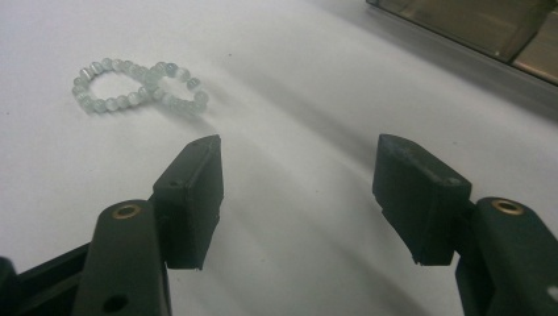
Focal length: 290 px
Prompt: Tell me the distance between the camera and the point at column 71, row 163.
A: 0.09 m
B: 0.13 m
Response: B

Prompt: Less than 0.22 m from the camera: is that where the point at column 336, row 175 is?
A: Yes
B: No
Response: A

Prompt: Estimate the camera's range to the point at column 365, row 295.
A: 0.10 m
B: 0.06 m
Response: A

